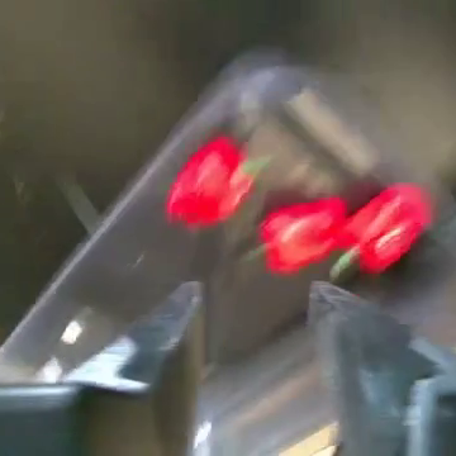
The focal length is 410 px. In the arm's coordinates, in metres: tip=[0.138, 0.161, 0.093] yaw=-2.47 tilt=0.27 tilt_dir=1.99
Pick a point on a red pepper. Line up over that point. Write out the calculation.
Red pepper: at (298, 228)
Spot straight below the gripper: (264, 147)
Gap right in the picture ~ 0.019 m
Gap up in the picture ~ -0.039 m
Picture right, in the arm's axes = (cos(yaw), sin(yaw)) = (cos(-2.47), sin(-2.47)) = (-0.783, -0.622)
Picture up, in the arm's axes = (-sin(yaw), cos(yaw)) = (0.622, -0.783)
Move = gap right * picture right + gap up * picture up = 0.019 * (-0.783, -0.622) + (-0.039) * (0.622, -0.783) = (-0.039, 0.019) m
Target = tip + move = (0.138, 0.161) + (-0.039, 0.019) = (0.099, 0.180) m
Distance to move = sqrt((-0.039)**2 + 0.019**2) = 0.043 m
Lined up before the move (within 0.02 m)? 0.043 >= 0.02, so no
